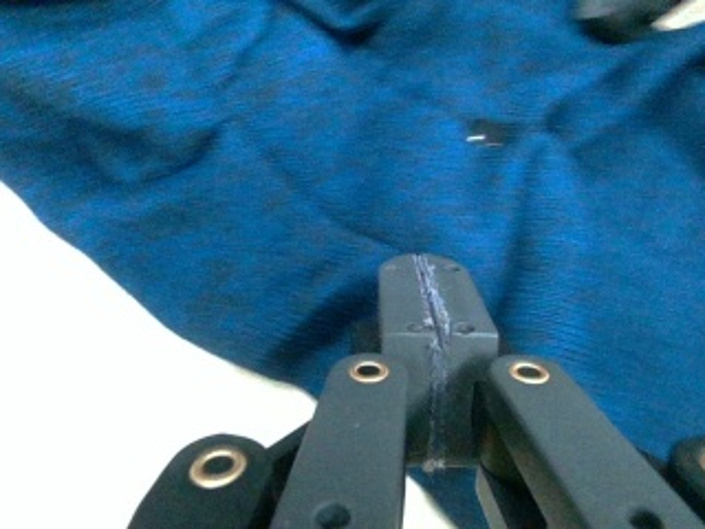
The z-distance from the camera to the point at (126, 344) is 13.8 centimetres.
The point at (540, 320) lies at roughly 12.4 centimetres from the camera.
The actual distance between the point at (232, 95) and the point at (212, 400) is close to 10.3 centimetres.
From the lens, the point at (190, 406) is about 13.3 centimetres away.
